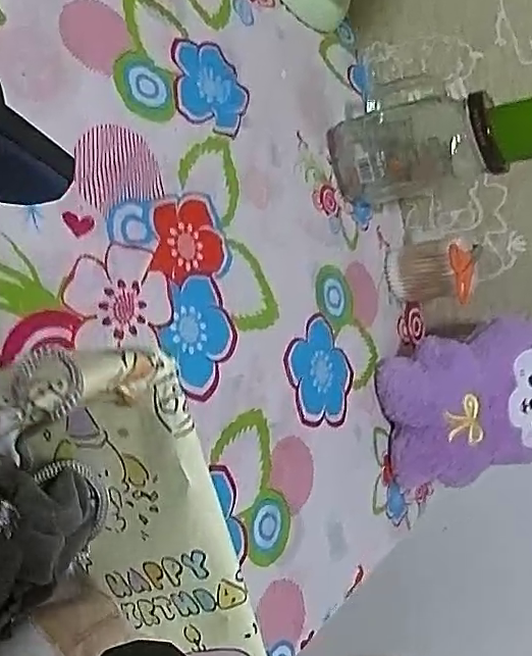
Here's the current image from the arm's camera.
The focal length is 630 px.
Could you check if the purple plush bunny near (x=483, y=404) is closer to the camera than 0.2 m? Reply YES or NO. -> NO
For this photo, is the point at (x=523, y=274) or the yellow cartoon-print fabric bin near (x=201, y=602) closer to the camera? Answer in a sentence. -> When the point at (x=523, y=274) and the yellow cartoon-print fabric bin near (x=201, y=602) are compared by distance to the camera, the closer is the yellow cartoon-print fabric bin near (x=201, y=602).
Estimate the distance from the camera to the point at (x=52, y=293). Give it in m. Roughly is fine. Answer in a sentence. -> The range from the camera to the point at (x=52, y=293) is 0.28 m.
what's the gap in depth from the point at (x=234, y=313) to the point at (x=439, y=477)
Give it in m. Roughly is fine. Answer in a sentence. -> Seen from the camera, the point at (x=439, y=477) lies further off than the point at (x=234, y=313) by about 0.15 m.
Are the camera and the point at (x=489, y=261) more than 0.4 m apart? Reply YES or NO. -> YES
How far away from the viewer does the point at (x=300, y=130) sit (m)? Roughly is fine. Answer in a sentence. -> The estimated depth of the point at (x=300, y=130) from the camera is 0.49 m.
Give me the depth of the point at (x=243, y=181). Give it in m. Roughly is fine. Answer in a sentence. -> The camera is separated from the point at (x=243, y=181) by 0.42 m.
